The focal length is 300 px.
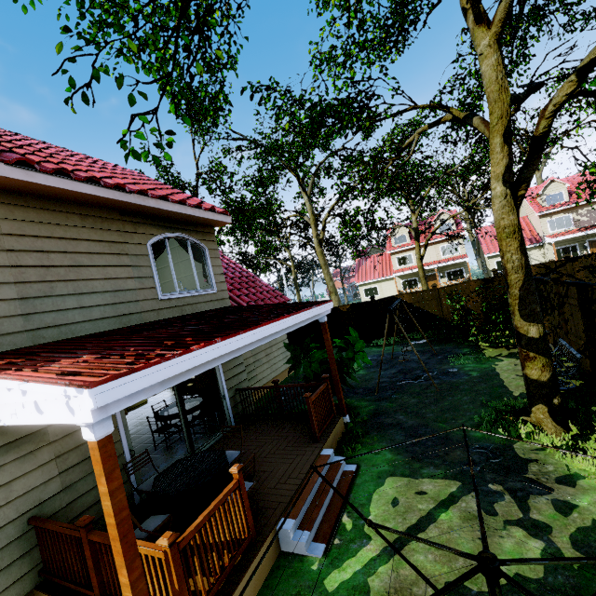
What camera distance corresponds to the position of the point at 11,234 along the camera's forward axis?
462 centimetres

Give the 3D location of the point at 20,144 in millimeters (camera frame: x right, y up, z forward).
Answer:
(-5615, 3094, 6020)

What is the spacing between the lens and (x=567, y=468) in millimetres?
4496

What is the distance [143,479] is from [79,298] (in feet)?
13.3

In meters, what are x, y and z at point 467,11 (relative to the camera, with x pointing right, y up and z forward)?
(3.28, 5.55, 5.78)

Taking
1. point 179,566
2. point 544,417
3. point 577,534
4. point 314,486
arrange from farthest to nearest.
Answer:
1. point 544,417
2. point 314,486
3. point 577,534
4. point 179,566

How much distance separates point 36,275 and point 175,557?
4.59 m

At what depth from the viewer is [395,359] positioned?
480 inches

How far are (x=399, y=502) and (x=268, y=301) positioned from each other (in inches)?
346

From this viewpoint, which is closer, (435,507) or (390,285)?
(435,507)

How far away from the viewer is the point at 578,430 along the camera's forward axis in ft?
17.3

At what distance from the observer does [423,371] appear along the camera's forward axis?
33.4 feet

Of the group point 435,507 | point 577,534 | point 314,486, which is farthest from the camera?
point 314,486

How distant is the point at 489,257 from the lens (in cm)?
3359

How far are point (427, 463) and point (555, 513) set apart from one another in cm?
184

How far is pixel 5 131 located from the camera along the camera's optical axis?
7152 millimetres

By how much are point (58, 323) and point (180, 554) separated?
13.1 ft

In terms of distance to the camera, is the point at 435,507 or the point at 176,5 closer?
the point at 435,507

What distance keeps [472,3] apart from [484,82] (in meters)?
1.35

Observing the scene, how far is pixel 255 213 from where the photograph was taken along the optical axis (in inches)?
756

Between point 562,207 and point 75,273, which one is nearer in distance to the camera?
point 75,273

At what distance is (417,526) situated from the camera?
4133mm

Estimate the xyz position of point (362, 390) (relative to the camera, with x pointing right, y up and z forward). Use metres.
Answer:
(2.11, -3.01, 9.70)
